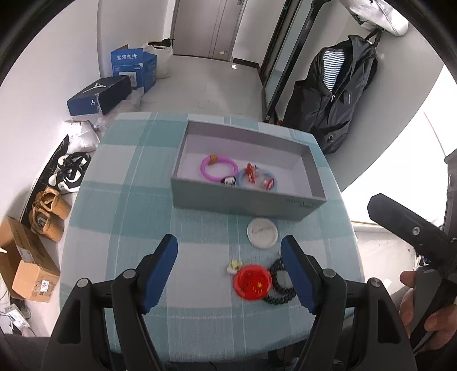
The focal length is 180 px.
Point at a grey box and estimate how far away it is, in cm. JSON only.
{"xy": [246, 203], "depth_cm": 19.8}
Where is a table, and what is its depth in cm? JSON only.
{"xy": [128, 200], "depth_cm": 20.1}
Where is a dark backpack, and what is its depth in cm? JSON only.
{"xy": [337, 94], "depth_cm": 35.6}
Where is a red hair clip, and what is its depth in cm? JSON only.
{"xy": [252, 282], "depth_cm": 17.5}
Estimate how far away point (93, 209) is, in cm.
18.0
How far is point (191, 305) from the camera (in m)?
0.158
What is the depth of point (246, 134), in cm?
23.1
